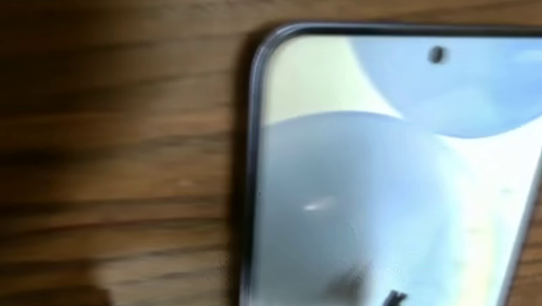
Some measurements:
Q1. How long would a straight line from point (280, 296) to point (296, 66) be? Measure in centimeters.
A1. 5.1

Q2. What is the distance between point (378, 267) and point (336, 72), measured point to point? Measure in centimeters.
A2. 4.9

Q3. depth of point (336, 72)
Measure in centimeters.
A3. 9.0

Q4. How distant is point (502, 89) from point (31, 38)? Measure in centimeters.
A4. 9.8

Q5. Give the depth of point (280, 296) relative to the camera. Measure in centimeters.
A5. 10.2

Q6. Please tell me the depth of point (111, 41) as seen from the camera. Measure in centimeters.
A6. 7.6

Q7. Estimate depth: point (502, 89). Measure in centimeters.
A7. 10.8

